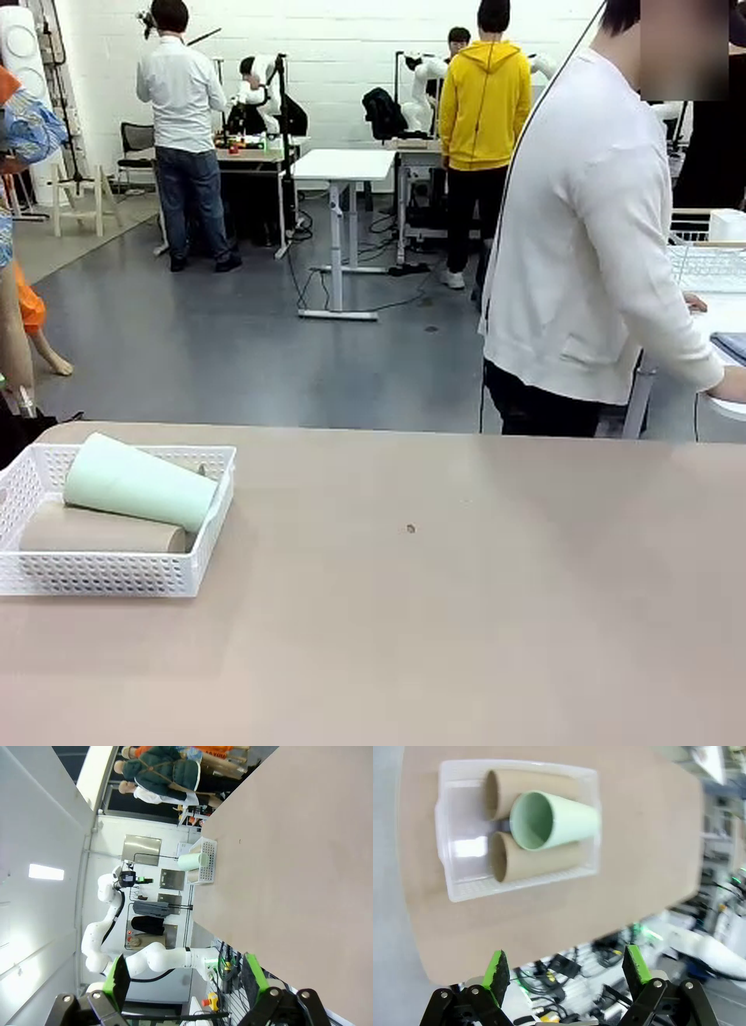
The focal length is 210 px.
The vector from the mint cup @ (559, 818) to the basket @ (445, 862) has a length of 17.6 centimeters.
Measured from the camera, the mint cup @ (559, 818) is 26.4 centimeters away.
A string stretched from the point at (385, 857) to the point at (643, 997) would measure 123.3 centimeters.
The camera sees the point at (722, 930) at a depth of 190.6 centimeters.
Along the camera's viewing axis, the basket @ (445, 862) is 27.8 centimeters out.
From the lens, the point at (676, 862) is about 74.0 centimeters away.
